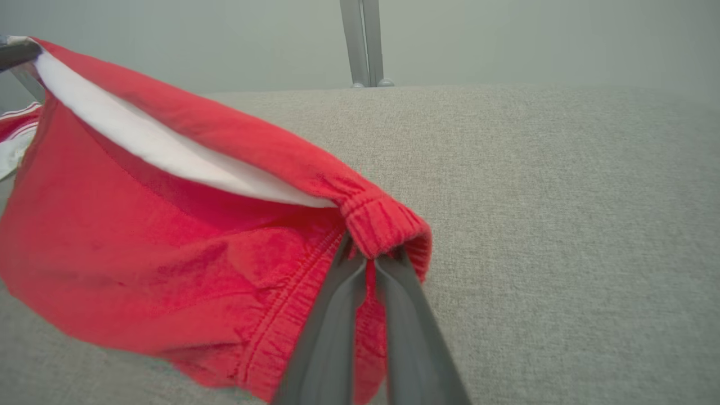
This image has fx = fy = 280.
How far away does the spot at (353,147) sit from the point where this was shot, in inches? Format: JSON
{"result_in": 8.7}
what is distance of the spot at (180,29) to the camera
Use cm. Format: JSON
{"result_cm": 53.5}
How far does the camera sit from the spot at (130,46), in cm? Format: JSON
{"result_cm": 57.2}
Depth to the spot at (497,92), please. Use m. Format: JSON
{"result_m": 0.268}
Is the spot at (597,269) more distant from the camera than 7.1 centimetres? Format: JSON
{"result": true}
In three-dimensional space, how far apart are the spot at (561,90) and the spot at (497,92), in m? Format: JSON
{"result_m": 0.060}
